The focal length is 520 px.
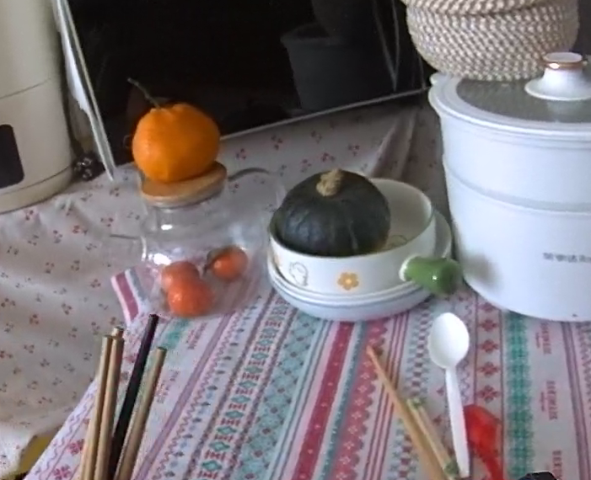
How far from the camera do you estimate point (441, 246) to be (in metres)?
0.56

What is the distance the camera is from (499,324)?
0.52 metres

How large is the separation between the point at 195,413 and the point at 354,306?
16.2cm

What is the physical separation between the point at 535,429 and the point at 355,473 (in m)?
0.14

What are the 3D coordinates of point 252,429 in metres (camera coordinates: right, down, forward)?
(-0.032, 0.144, 0.460)

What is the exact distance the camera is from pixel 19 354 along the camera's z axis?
76.5cm

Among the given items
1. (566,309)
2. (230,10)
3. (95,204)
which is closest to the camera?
(566,309)

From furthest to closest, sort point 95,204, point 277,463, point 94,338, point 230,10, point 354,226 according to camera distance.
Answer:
1. point 94,338
2. point 95,204
3. point 230,10
4. point 354,226
5. point 277,463

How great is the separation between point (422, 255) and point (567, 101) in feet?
0.60

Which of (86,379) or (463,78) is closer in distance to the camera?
(463,78)

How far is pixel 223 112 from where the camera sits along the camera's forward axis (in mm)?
687

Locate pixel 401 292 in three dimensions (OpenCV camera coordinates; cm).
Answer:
(9.1, 4.4, 52.7)

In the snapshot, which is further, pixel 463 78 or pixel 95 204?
pixel 95 204

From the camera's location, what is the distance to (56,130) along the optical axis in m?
0.72

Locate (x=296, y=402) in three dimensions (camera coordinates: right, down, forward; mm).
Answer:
(2, 127, 478)

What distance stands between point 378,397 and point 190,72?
398mm

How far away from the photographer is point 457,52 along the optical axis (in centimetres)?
52.2

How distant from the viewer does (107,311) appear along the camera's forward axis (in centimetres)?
77.7

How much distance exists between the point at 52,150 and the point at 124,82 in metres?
0.16

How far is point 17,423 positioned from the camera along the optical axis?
719mm

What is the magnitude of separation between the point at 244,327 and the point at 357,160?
0.31 meters

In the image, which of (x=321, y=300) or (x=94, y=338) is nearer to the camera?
(x=321, y=300)

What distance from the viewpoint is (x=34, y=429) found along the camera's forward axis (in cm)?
71.8
